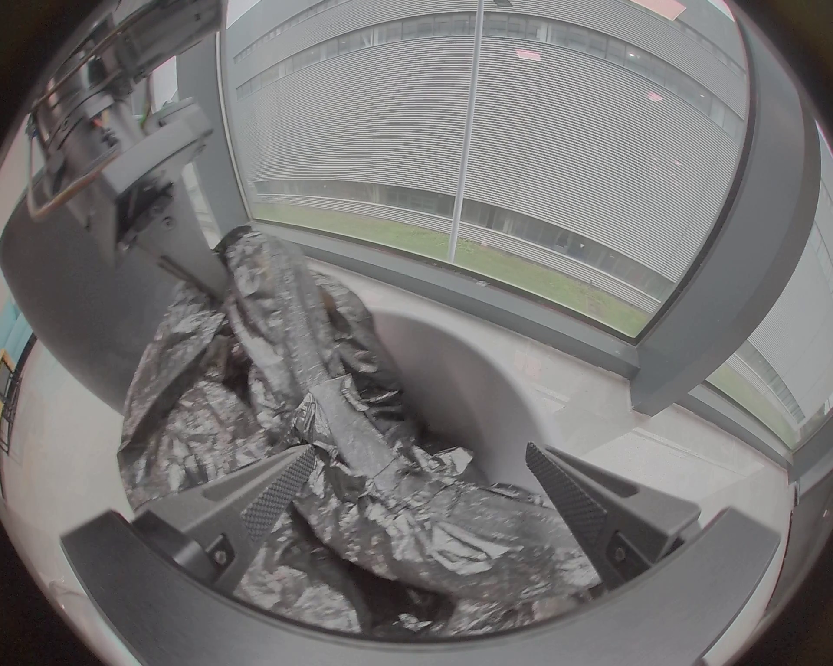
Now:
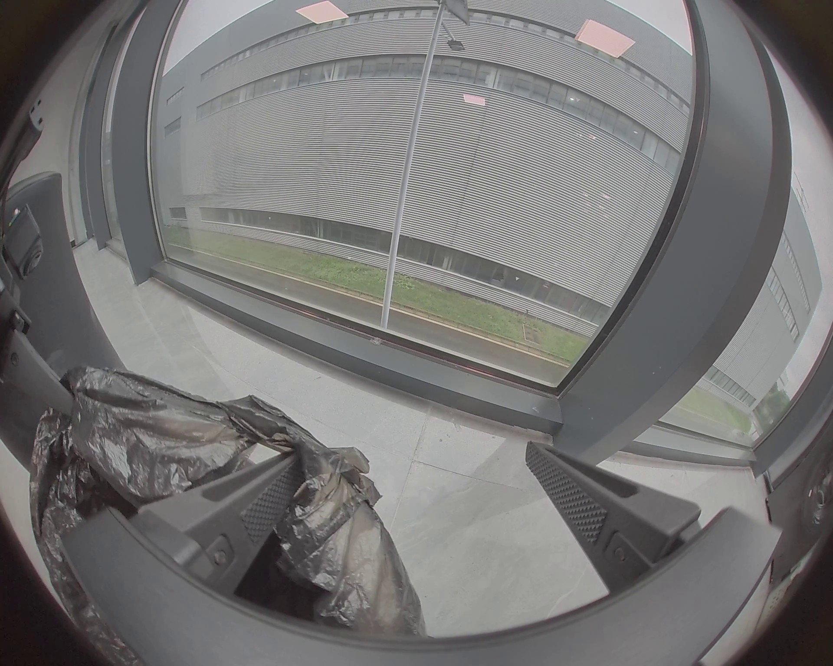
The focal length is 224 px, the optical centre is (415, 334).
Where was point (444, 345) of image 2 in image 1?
[540, 292]
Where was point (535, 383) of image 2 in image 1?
[615, 331]
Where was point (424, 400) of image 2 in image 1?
[524, 338]
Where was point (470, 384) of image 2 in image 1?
[564, 325]
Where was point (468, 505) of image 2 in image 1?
[565, 424]
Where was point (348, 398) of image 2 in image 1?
[460, 331]
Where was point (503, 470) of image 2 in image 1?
[591, 401]
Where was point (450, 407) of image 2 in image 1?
[546, 345]
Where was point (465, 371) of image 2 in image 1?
[558, 315]
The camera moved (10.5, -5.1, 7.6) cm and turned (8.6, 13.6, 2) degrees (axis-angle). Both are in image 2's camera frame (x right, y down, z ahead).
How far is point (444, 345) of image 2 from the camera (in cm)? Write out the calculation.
Match in image 1: (540, 292)
Lens distortion: too large to triangulate
Estimated depth ≈ 45.4 cm
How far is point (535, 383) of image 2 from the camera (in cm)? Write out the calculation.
Match in image 1: (615, 331)
Lens distortion: too large to triangulate
Estimated depth ≈ 42.6 cm
